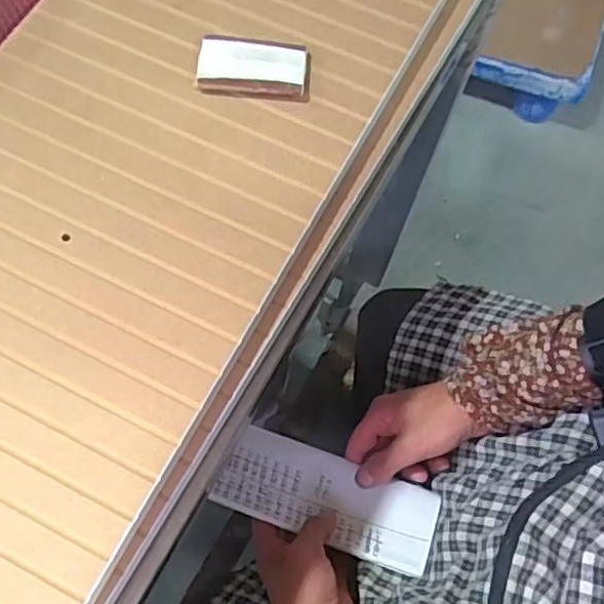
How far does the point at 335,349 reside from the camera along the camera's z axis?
88.7 centimetres

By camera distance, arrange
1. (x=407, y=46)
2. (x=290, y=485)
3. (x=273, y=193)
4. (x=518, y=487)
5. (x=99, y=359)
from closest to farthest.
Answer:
(x=99, y=359) < (x=273, y=193) < (x=407, y=46) < (x=518, y=487) < (x=290, y=485)

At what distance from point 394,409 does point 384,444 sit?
42mm

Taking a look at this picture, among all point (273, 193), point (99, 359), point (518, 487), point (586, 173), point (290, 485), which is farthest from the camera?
point (586, 173)

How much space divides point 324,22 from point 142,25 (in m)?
0.11

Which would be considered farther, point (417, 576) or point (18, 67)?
point (417, 576)

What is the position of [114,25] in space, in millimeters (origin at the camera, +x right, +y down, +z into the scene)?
(-116, -166, 405)

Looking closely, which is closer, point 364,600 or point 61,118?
point 61,118

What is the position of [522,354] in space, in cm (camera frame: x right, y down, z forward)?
(16.1, 4.1, 47.2)

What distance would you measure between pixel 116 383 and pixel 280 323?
0.09 meters

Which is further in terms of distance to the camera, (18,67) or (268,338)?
(18,67)

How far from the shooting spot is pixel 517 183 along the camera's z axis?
1.21 meters

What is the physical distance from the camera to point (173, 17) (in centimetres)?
40.9

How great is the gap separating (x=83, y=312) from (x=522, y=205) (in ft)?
3.38

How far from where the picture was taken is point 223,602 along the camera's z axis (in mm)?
495

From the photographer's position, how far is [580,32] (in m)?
1.21

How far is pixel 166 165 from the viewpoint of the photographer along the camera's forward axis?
36.5 cm

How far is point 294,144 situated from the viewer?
37.6 centimetres

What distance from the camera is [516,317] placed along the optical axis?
22.22 inches

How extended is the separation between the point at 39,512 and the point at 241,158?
0.717 feet

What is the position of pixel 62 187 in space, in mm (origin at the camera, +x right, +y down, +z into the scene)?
(-134, -62, 354)

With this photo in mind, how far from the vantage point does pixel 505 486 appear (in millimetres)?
461

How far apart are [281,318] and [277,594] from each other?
0.731ft
